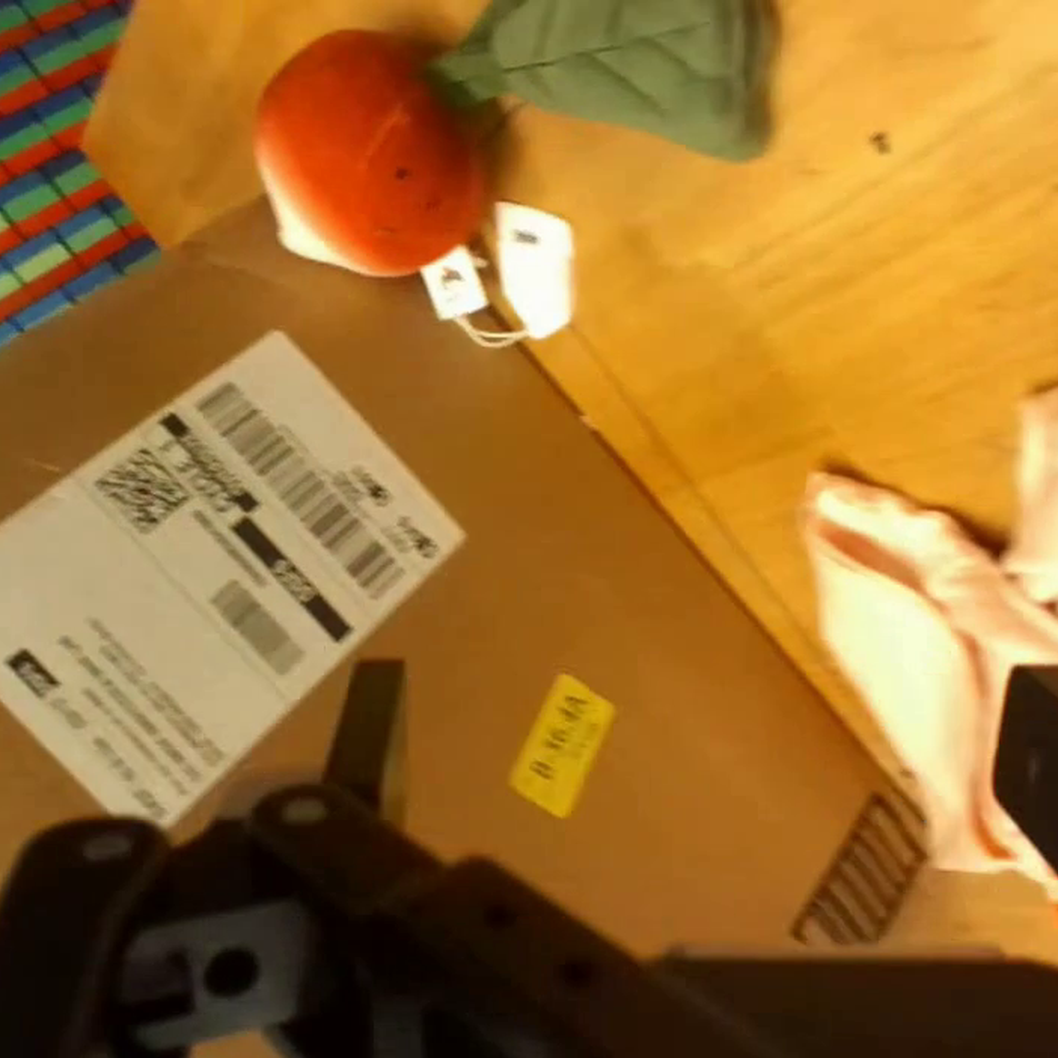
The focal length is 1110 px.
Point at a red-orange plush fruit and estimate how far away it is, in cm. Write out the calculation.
Pixel: (368, 155)
Edge pixels: (275, 203), (450, 111)
Size in pixels = √((450 - 275)² + (203 - 111)²) = 198 px
Real size ≈ 6.5 cm
Distance = focal length · real size / size in pixels = 1110 · 6.5 / 198 = 36.4 cm
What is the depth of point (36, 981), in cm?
8.9
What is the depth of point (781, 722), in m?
0.46
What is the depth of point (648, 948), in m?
0.40
